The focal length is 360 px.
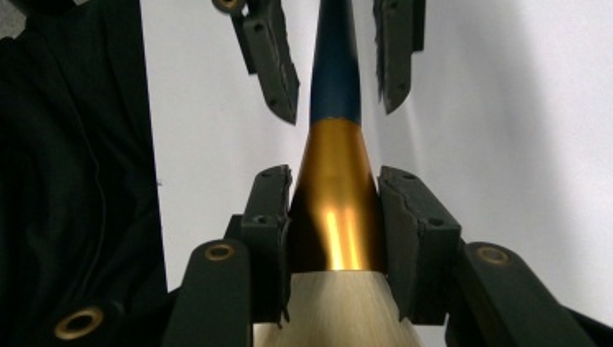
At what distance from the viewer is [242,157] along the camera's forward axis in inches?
8.19

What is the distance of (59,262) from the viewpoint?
0.251 meters

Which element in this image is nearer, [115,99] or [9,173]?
[9,173]

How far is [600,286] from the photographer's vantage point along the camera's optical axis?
0.627ft

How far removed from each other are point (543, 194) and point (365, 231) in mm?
165

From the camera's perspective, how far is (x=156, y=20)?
8.67 inches

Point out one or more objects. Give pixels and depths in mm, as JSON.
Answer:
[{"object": "brush", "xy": [334, 175], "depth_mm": 84}]

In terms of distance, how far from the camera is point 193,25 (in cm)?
21.9

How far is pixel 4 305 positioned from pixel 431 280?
0.282m

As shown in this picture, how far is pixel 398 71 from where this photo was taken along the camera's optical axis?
109 mm

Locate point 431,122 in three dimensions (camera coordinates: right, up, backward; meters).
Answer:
(0.071, 0.029, -0.205)

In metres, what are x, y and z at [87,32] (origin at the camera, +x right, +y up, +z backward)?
(-0.189, 0.122, -0.300)

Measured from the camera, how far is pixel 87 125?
0.280 meters

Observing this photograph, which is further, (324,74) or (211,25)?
(211,25)

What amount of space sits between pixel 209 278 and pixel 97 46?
1.030 ft

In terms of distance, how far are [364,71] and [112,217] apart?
0.719 ft

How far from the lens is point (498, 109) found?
20.5 centimetres

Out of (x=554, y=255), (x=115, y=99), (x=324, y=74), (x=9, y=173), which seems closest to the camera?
(x=324, y=74)
